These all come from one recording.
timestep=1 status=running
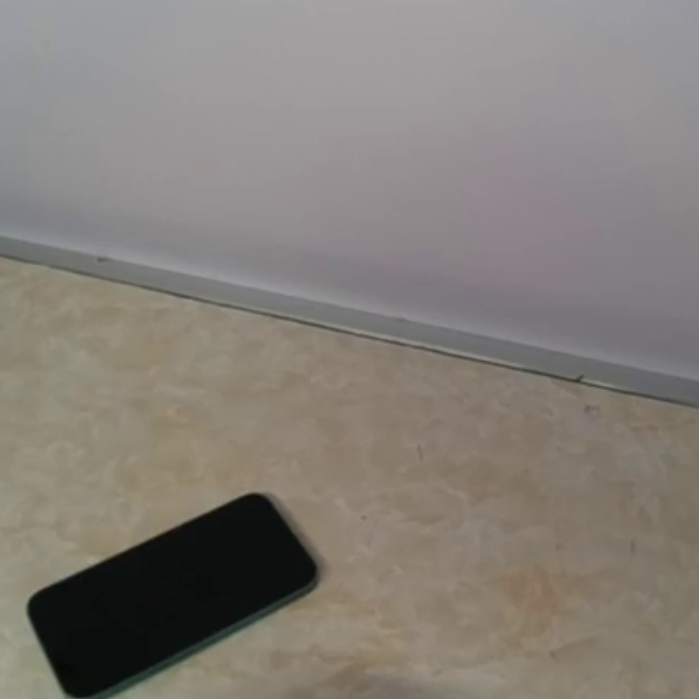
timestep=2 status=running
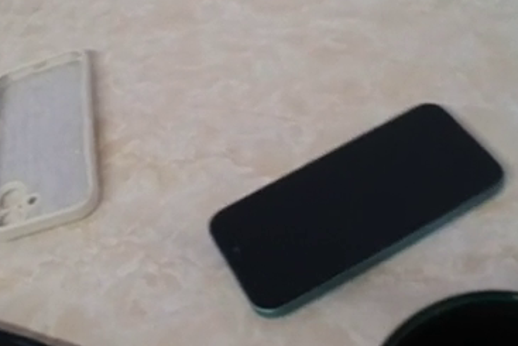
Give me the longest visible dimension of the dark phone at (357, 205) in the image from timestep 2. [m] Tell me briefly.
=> Probably 0.146 m.
